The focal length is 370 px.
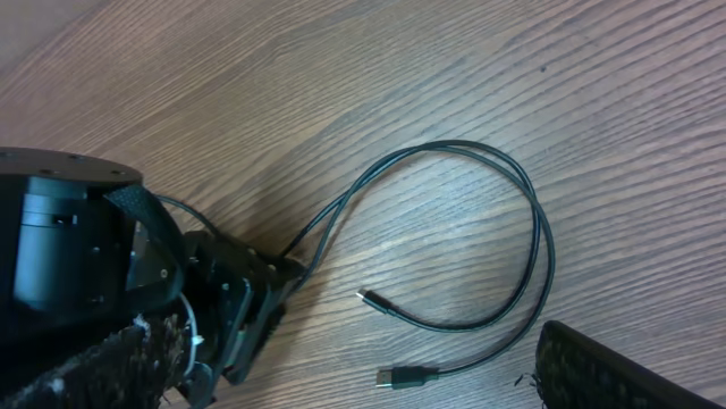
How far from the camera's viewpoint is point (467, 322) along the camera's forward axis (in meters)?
0.292

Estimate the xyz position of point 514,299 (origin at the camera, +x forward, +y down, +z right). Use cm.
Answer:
(28.3, 7.4, 11.9)

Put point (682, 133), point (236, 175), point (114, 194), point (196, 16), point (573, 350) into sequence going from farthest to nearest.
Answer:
1. point (196, 16)
2. point (236, 175)
3. point (682, 133)
4. point (114, 194)
5. point (573, 350)

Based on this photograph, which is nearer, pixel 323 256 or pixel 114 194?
pixel 114 194

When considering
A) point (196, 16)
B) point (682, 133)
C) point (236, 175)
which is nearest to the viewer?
point (682, 133)

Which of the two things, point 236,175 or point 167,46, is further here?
point 167,46

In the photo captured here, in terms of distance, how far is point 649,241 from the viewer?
0.263m

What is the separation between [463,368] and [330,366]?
11.2 centimetres

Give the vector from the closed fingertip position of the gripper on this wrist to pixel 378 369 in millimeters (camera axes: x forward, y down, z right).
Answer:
(213, 105, 16)

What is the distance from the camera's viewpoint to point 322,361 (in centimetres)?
32.1

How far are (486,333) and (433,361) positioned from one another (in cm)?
4.8

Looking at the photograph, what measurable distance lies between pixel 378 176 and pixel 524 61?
150 millimetres

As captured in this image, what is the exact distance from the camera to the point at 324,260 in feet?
1.075

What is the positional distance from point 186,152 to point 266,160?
0.093 meters

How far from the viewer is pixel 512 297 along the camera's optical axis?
11.19 inches

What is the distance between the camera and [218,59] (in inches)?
14.77

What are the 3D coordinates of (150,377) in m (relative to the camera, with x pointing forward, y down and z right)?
(0.084, 0.040, -0.048)

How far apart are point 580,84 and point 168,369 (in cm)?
32.0

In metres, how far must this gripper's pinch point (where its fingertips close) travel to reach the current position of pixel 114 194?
0.127

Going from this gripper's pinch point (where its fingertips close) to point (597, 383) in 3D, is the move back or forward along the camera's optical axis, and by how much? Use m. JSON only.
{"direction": "back", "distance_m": 0.022}

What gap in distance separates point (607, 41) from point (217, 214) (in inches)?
14.40

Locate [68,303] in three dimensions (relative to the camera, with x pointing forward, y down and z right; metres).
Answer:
(0.149, 0.041, -0.119)

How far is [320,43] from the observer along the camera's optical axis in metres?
0.345

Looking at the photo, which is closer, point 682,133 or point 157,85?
point 682,133

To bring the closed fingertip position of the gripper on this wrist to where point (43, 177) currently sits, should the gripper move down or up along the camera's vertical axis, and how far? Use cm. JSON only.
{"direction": "up", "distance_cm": 4.4}

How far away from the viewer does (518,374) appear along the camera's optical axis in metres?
0.279

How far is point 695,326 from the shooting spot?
252mm
